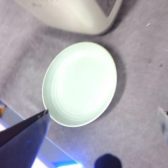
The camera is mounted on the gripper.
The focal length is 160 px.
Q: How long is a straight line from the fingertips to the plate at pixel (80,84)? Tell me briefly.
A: Around 0.253 metres, I'd say.
